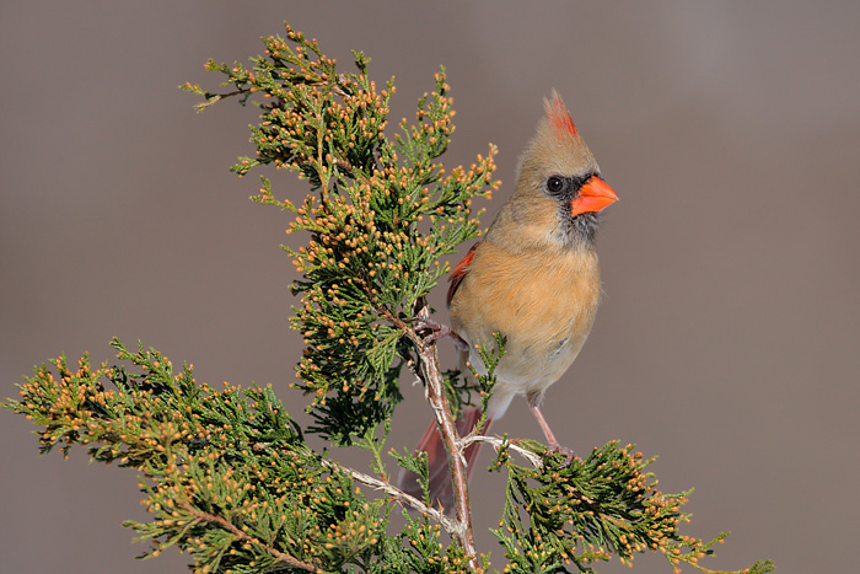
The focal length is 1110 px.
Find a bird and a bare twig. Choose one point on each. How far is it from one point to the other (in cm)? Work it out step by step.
Bird: at (526, 285), depth ≈ 48.0 cm
Bare twig: at (447, 438), depth ≈ 40.9 cm
Offset in the image plane ≈ 6.6 cm
Depth offset = 48.0 − 40.9 = 7.1 cm
Straight-line distance = √(offset in the image plane² + depth offset²) = √(6.6² + 7.1²) = 9.7 cm
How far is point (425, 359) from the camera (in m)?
0.42
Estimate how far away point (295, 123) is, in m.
0.42
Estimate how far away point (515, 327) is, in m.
0.48
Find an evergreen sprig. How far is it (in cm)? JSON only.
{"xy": [358, 218], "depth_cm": 39.8}
